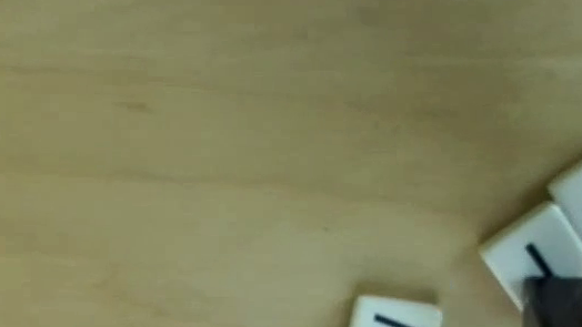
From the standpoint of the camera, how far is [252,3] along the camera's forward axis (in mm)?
148

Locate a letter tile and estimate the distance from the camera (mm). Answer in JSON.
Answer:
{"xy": [529, 247], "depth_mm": 159}

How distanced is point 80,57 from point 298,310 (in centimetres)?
6.3

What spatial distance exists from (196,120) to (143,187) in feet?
0.054

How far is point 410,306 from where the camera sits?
0.533ft

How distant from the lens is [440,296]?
6.54 inches

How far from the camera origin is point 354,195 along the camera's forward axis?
0.522 ft

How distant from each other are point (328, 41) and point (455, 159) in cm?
3.3

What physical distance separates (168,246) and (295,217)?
0.98 inches

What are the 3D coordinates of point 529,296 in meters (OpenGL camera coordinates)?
(0.047, -0.026, -0.154)

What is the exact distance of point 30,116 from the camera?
0.154m

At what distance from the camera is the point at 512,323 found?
16.9 cm

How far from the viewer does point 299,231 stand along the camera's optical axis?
161 mm

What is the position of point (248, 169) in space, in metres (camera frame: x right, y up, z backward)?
(-0.008, -0.001, -0.157)

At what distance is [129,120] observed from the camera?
15.4 centimetres
